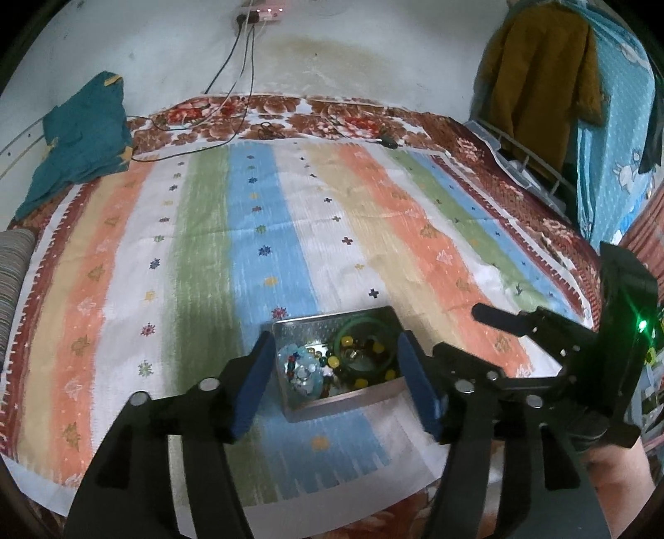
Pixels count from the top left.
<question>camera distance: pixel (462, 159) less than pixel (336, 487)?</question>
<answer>No.</answer>
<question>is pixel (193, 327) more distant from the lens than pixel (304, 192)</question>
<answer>No.</answer>
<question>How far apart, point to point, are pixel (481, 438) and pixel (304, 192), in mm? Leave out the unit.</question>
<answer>535</answer>
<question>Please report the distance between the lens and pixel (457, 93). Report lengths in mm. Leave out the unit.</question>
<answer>984</answer>
